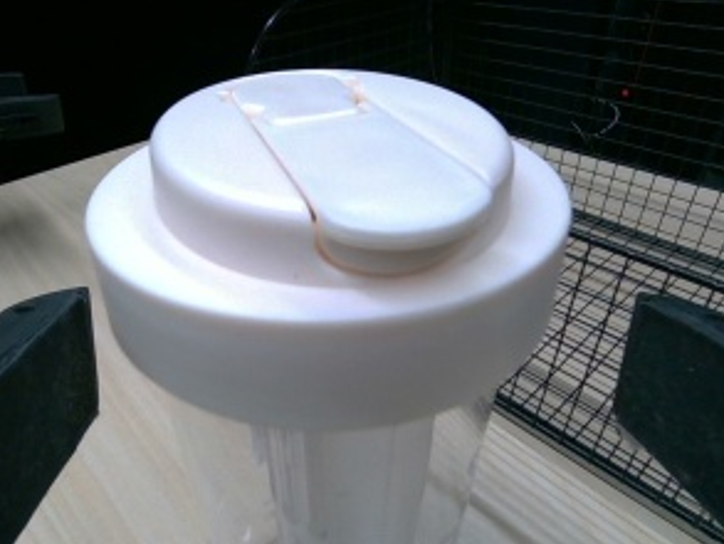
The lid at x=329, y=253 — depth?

Looks like 72 millimetres.

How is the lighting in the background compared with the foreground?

The background is very dark, while the foreground is brightly lit.

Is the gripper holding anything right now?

No, its dark jaws are open on either side of the container and don't appear to be holding anything.

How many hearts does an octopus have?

Three hearts

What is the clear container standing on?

It is standing on a light surface that looks like wood.

